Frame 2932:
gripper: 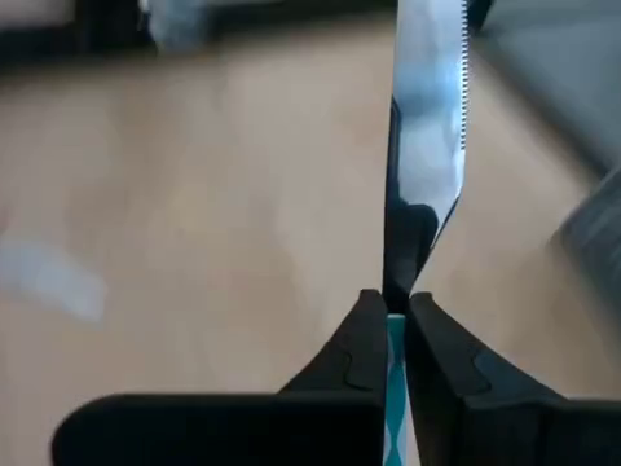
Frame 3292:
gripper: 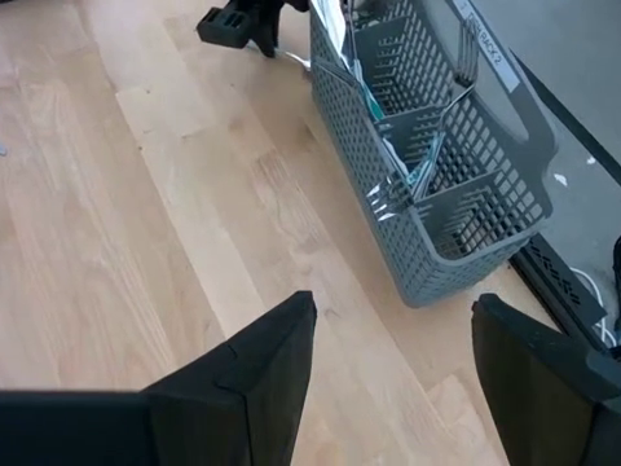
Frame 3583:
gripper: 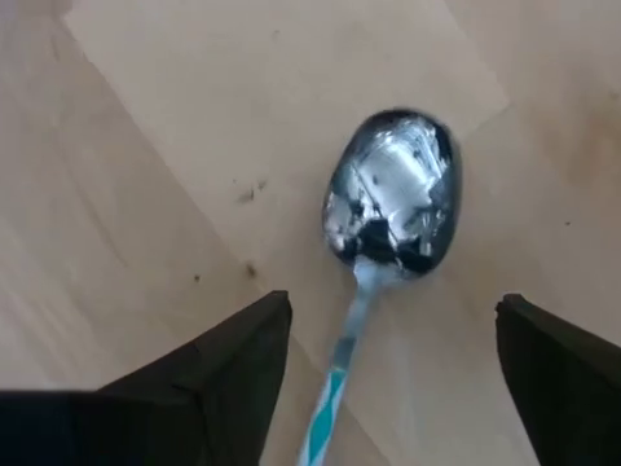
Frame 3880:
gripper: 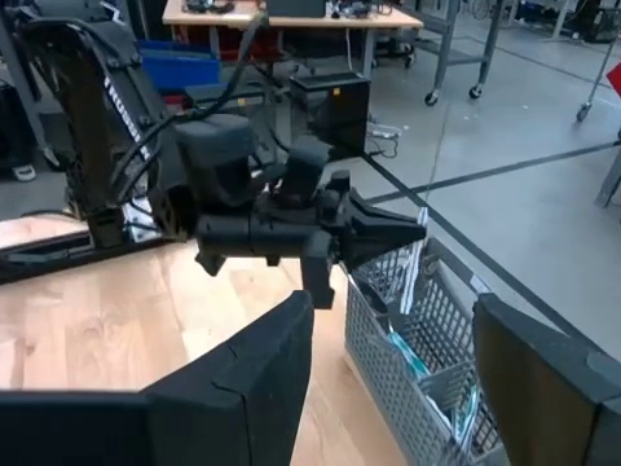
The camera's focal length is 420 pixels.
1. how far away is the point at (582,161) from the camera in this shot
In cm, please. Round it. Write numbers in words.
two hundred ninety-four centimetres
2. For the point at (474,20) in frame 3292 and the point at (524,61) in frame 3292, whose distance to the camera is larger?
the point at (524,61) in frame 3292
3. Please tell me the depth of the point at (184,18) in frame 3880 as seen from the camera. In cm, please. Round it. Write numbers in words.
two hundred eighty-three centimetres
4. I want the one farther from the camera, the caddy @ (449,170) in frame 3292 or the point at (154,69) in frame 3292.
the point at (154,69) in frame 3292
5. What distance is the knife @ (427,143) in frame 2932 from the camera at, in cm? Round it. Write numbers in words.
nine centimetres
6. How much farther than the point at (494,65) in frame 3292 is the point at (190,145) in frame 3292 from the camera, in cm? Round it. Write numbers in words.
twenty-one centimetres
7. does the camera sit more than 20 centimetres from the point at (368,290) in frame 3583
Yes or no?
no
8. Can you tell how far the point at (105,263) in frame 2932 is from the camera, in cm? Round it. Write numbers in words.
thirty centimetres
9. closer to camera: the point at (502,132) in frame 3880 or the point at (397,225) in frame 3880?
the point at (397,225) in frame 3880
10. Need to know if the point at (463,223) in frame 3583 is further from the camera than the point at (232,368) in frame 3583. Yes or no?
yes
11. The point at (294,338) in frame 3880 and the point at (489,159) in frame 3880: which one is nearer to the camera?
the point at (294,338) in frame 3880
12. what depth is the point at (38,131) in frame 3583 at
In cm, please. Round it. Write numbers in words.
thirteen centimetres
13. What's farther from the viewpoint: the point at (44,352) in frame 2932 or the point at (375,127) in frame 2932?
the point at (375,127) in frame 2932
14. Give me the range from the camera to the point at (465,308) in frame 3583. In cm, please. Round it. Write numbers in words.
twelve centimetres
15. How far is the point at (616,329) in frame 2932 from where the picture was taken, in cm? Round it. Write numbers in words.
twenty-nine centimetres
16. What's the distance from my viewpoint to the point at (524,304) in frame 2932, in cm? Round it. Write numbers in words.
thirty centimetres
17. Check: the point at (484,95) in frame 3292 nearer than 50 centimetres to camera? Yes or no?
yes
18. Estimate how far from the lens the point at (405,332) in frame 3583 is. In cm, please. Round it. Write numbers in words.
twelve centimetres
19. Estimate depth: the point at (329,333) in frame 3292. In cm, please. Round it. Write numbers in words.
forty-one centimetres
